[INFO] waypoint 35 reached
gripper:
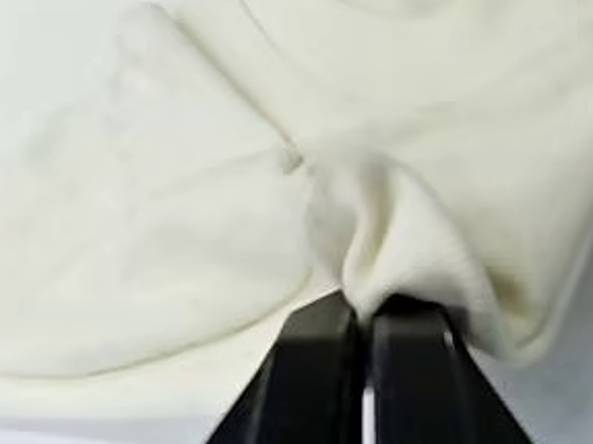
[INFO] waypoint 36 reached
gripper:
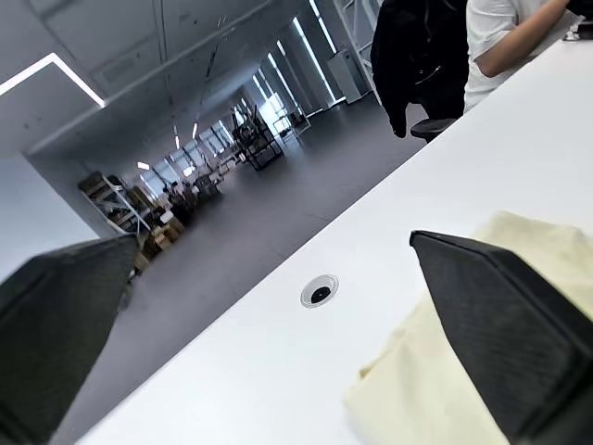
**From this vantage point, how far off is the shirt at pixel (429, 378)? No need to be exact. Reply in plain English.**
From the lens, the shirt at pixel (429, 378) is about 0.23 metres away.

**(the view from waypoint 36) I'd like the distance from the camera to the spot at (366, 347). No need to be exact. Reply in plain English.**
Measured from the camera, the spot at (366, 347) is 0.30 metres away.

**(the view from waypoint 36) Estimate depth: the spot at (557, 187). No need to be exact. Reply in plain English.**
Measured from the camera, the spot at (557, 187) is 0.34 metres away.

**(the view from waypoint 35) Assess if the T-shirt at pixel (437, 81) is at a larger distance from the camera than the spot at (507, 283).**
yes

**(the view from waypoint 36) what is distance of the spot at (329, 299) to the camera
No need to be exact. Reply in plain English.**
The distance between the lens and the spot at (329, 299) is 0.41 metres.

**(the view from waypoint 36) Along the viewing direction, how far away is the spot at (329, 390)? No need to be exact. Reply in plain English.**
The spot at (329, 390) has a depth from the camera of 0.29 metres.

